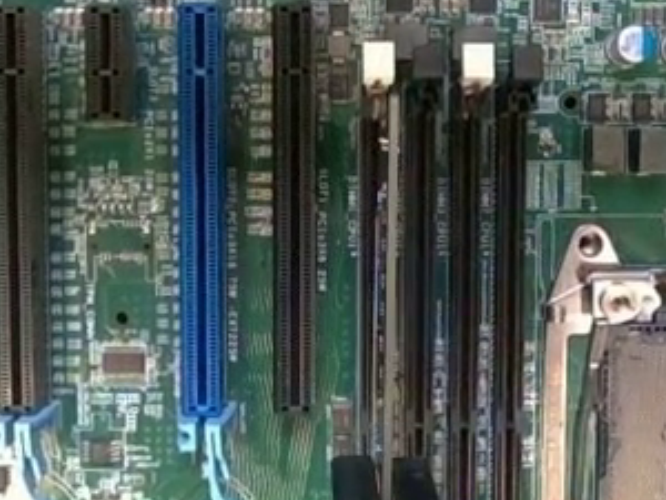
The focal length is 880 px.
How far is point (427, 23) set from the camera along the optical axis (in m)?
0.20

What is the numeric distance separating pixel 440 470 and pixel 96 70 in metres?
0.12

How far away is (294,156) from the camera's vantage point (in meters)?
0.19

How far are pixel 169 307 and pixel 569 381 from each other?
0.306 ft

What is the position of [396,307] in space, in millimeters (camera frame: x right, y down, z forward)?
(14, 13, 199)

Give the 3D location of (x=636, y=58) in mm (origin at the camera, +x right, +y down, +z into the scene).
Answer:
(66, -42, 190)

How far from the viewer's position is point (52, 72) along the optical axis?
0.20m

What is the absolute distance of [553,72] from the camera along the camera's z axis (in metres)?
0.20

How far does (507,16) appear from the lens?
0.20 metres

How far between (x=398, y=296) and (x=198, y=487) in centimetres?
6.4

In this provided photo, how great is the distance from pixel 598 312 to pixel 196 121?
0.327ft

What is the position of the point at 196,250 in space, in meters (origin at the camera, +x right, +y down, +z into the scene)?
(-0.030, 0.000, 0.191)

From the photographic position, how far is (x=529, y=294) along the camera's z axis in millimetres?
201

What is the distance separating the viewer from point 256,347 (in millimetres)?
203

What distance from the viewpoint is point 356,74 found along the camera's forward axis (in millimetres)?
197

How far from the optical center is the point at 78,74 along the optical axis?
0.642 ft

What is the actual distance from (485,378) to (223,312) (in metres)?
0.06

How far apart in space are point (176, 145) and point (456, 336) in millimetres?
77
